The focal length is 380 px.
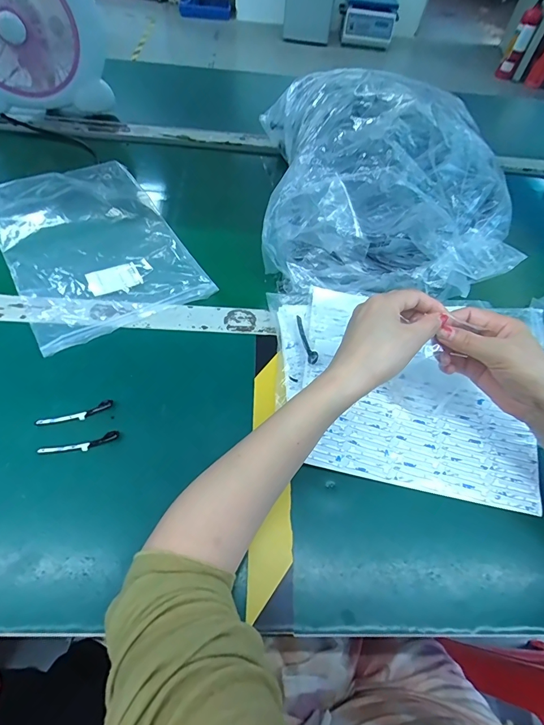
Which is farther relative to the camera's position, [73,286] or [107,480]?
[73,286]

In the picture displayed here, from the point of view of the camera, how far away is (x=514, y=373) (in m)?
0.319

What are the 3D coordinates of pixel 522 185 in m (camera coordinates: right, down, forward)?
(0.518, -0.366, 0.787)

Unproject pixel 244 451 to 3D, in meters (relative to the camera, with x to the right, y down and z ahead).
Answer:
(-0.021, 0.067, 0.289)

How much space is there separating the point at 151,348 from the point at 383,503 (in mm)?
302

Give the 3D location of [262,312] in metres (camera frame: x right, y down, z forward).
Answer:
(-0.013, -0.065, 0.492)

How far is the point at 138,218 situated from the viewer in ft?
1.927

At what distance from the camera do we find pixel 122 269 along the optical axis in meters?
0.521

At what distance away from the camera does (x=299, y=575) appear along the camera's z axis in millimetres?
328

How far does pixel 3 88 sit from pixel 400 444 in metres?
0.887

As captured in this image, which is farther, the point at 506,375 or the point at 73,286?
the point at 73,286

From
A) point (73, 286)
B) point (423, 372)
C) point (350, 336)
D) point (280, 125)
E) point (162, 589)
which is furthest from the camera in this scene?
point (280, 125)

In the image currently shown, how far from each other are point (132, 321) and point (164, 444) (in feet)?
0.558

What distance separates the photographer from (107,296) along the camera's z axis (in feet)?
1.601

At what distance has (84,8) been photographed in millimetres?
629

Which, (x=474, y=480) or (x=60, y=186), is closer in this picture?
(x=474, y=480)

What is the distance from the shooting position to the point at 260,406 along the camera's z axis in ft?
1.357

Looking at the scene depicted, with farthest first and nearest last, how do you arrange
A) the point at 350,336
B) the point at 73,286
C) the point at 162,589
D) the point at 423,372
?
the point at 73,286
the point at 423,372
the point at 350,336
the point at 162,589

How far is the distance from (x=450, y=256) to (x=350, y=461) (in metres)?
0.264

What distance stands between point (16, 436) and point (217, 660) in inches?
11.70

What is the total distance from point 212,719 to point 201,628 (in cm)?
4.4

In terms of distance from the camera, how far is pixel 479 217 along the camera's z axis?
46.4 cm

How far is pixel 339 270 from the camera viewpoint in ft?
1.613
